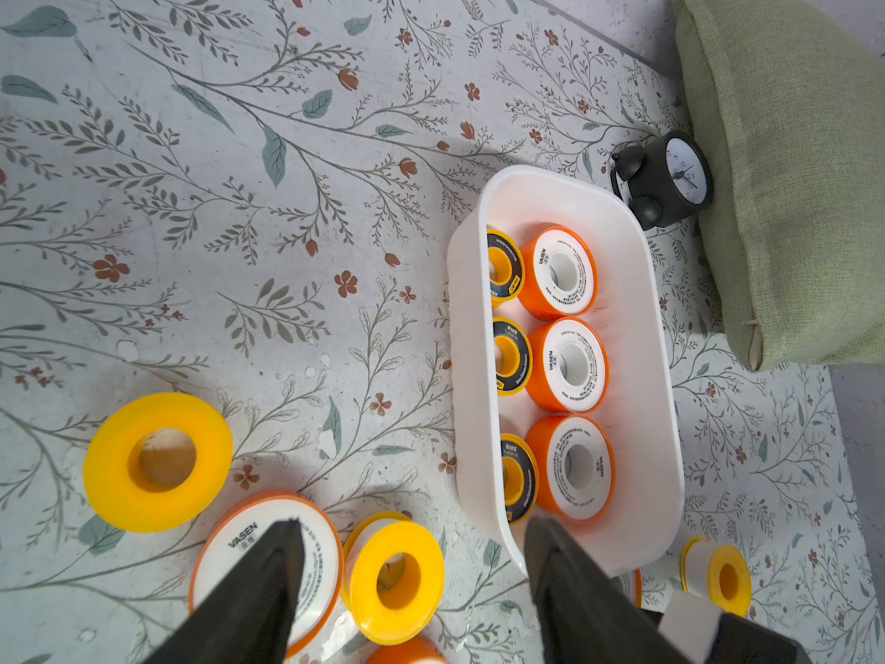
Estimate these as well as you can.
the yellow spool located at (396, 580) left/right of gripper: left
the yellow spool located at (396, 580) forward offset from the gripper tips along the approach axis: 0.079 m
